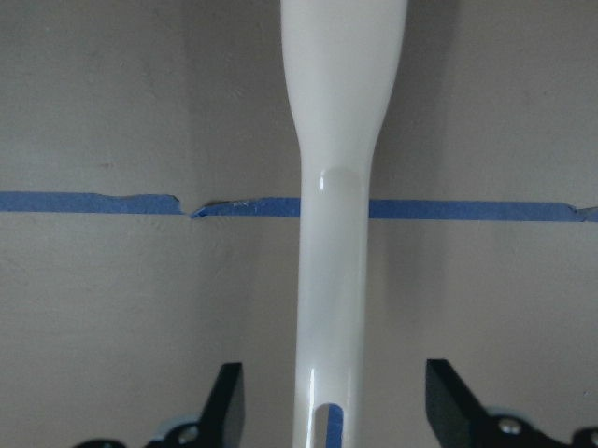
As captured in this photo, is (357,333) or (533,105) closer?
(357,333)

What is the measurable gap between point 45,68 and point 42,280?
10.4 centimetres

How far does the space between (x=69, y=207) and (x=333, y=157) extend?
0.447 ft

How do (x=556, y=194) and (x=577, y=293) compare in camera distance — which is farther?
(x=577, y=293)

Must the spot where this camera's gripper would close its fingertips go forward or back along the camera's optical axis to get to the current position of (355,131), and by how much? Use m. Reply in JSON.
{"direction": "back", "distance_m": 0.024}

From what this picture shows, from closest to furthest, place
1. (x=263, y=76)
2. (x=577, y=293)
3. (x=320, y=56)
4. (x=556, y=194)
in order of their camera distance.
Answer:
(x=320, y=56)
(x=263, y=76)
(x=556, y=194)
(x=577, y=293)

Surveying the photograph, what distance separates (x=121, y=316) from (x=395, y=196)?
0.504ft

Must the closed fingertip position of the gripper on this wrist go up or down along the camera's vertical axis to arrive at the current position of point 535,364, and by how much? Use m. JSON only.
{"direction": "down", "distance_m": 0.022}

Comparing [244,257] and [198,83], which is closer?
[198,83]

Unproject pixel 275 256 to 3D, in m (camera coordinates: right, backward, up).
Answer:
(-0.012, -0.216, -0.015)

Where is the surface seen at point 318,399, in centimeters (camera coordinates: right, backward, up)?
(0.6, -14.9, -6.0)

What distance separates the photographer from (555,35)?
17.8 cm

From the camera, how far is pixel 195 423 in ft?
0.371

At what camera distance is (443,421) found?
0.135 meters

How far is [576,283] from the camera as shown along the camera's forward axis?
226mm

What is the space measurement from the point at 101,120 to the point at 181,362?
134mm

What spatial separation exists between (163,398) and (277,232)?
12.4cm

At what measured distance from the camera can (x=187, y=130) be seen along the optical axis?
0.191 metres

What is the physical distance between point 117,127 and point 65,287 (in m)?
0.090

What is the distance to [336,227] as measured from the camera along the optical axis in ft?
0.466

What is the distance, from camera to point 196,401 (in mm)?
252

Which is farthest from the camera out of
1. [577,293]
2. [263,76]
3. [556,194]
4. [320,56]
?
[577,293]

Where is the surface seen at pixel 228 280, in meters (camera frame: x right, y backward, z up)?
(-0.036, -0.221, -0.028)

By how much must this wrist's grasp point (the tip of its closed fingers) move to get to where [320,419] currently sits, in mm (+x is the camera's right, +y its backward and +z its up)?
(-5, -1, -15)

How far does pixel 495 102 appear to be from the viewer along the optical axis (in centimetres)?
18.8

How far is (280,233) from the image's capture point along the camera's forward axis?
0.693ft

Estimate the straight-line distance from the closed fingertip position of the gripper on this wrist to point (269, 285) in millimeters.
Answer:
73
